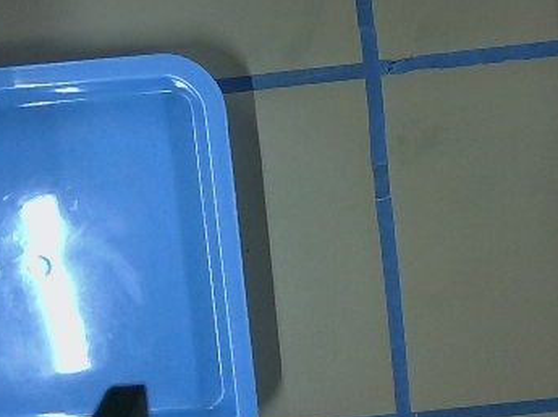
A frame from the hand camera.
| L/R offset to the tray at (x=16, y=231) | 0.21 m to the left |
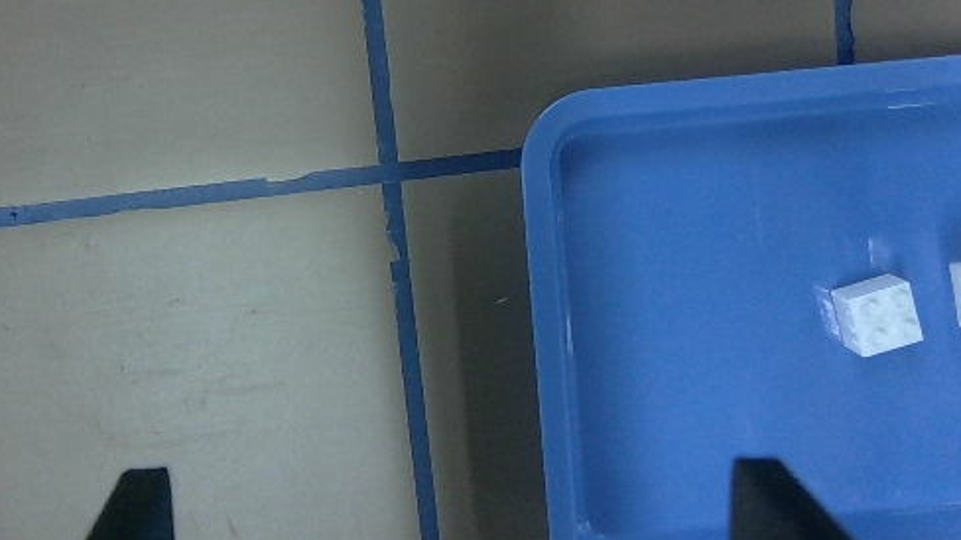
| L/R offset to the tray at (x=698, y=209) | 0.15 m to the right |
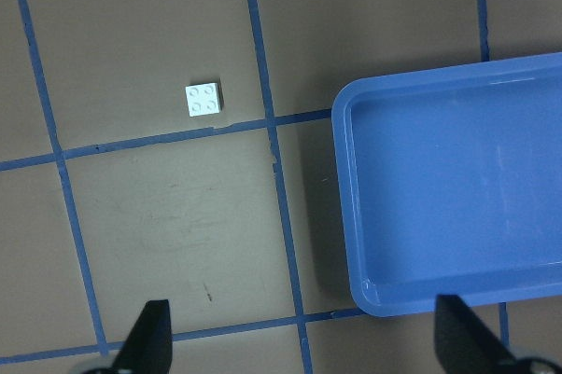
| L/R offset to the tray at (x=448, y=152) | 0.19 m to the right |
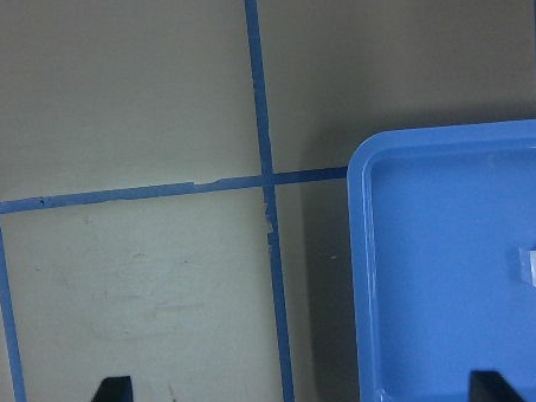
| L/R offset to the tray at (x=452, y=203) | 0.16 m to the right |
